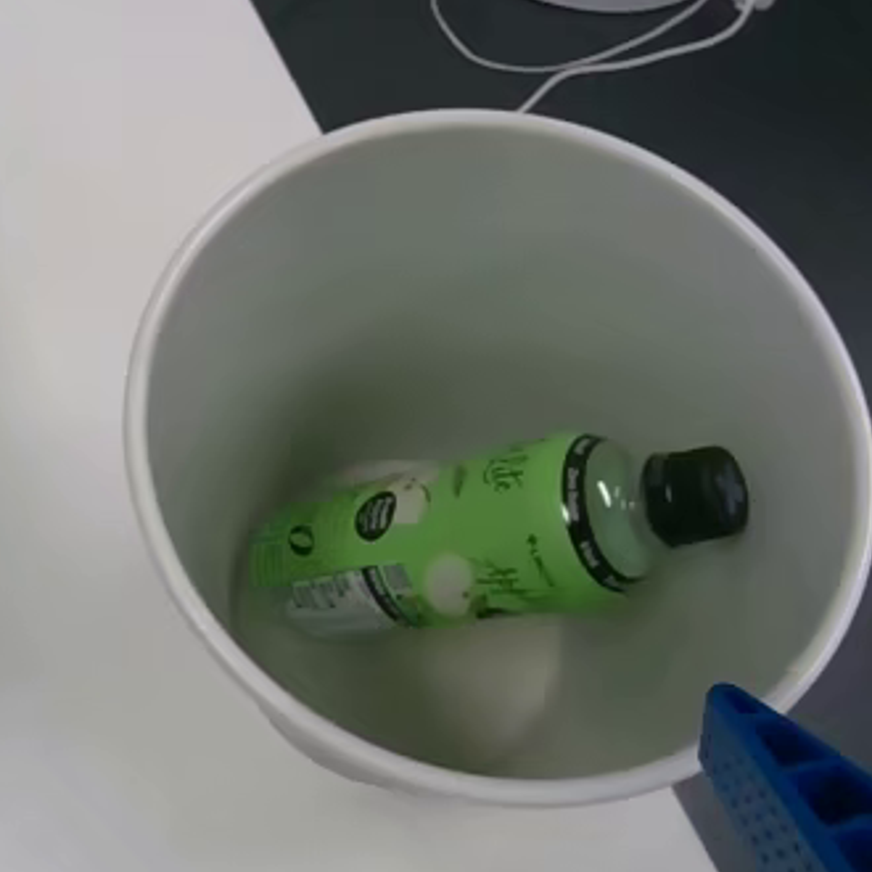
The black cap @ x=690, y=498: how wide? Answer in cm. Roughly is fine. 3cm.
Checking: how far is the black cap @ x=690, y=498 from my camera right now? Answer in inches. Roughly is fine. 13in.
